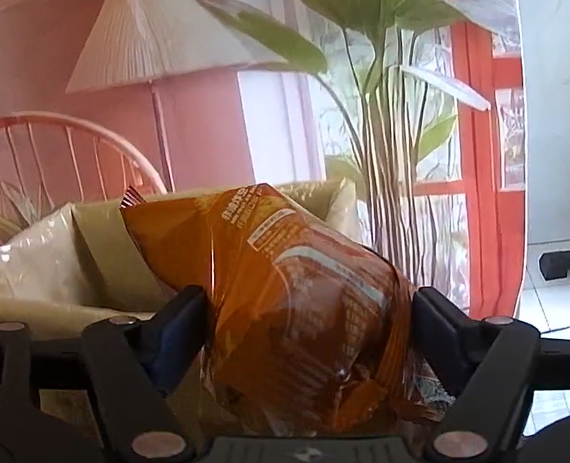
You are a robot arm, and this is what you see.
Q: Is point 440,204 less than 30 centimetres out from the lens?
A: No
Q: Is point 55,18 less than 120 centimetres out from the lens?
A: Yes
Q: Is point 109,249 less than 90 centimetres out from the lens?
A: Yes
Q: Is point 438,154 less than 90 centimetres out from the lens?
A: Yes
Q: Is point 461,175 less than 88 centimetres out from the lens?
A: Yes
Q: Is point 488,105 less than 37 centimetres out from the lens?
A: No
